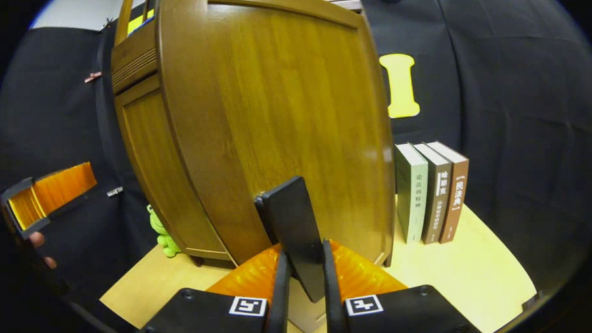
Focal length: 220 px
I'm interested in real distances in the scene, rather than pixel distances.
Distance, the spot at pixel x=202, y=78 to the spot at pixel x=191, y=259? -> That's roughly 67.5 cm.
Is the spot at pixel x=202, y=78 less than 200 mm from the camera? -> yes
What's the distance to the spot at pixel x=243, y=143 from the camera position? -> The spot at pixel x=243, y=143 sits about 13.3 cm away.
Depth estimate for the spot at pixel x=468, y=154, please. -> It's roughly 80.9 cm from the lens.
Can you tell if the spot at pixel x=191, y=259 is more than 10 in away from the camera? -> yes
